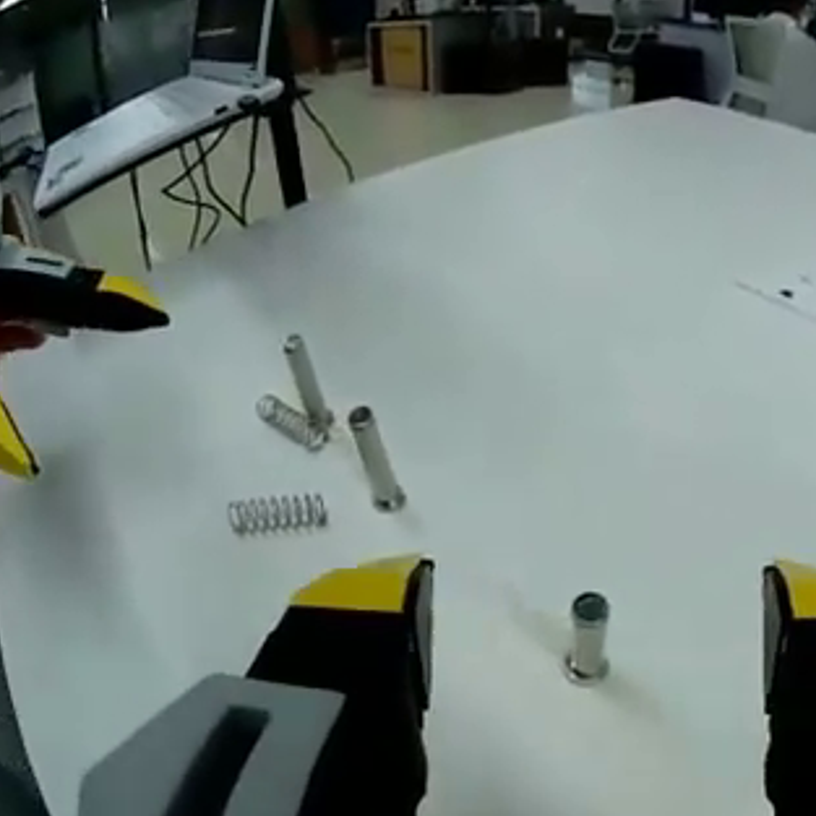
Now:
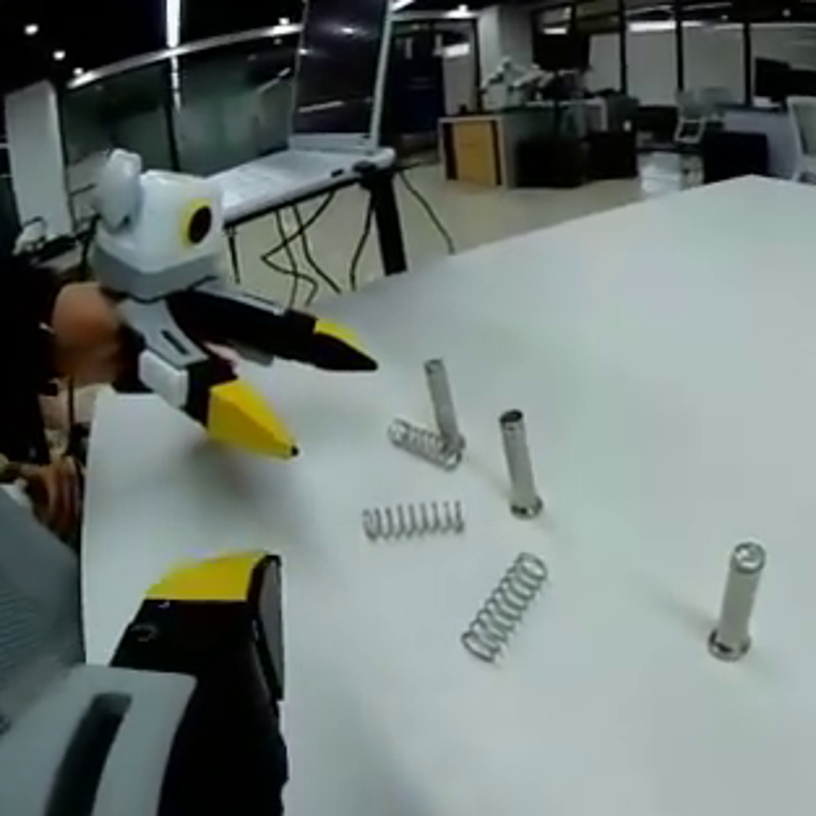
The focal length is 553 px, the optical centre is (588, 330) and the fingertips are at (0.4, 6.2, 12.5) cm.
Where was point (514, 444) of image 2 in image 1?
[368, 442]
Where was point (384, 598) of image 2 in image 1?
[248, 603]
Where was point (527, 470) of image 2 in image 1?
[385, 465]
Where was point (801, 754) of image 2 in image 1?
[656, 789]
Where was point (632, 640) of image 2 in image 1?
[486, 657]
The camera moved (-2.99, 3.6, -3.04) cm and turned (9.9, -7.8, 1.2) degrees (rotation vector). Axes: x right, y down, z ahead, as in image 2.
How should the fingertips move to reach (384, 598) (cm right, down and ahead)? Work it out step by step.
Match in image 1: (248, 603)
Lens distortion: too large to triangulate
Depth by eye ≈ 21.8 cm
Right of the camera ≈ -9.2 cm
Down from the camera ≈ 12.2 cm
Offset = (right, down, depth) - fingertips = (-9.2, 12.2, 21.8) - (0.4, 6.2, 12.5) = (-9.6, 6.0, 9.3) cm
Between the fingers? no
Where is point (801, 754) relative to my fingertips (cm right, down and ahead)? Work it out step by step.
Match in image 1: (656, 789)
Lens distortion: too large to triangulate
Depth by eye ≈ 14.0 cm
Right of the camera ≈ 7.4 cm
Down from the camera ≈ 14.8 cm
Offset = (right, down, depth) - fingertips = (7.4, 14.8, 14.0) - (0.4, 6.2, 12.5) = (7.0, 8.6, 1.5) cm
Between the fingers? no
